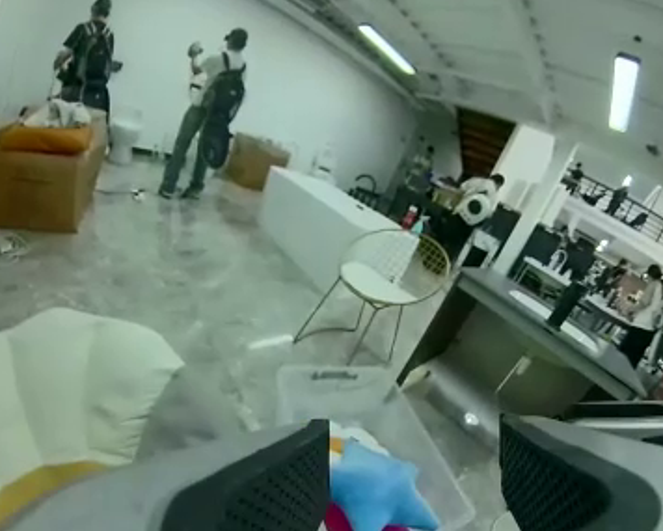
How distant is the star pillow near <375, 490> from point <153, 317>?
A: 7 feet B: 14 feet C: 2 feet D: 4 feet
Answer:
D
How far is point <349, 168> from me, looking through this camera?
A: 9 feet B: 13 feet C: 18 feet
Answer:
C
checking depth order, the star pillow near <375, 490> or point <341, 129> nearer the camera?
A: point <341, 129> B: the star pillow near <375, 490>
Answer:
B
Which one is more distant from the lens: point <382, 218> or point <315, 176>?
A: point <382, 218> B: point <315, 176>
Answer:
B
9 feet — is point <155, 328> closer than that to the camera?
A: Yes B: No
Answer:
A
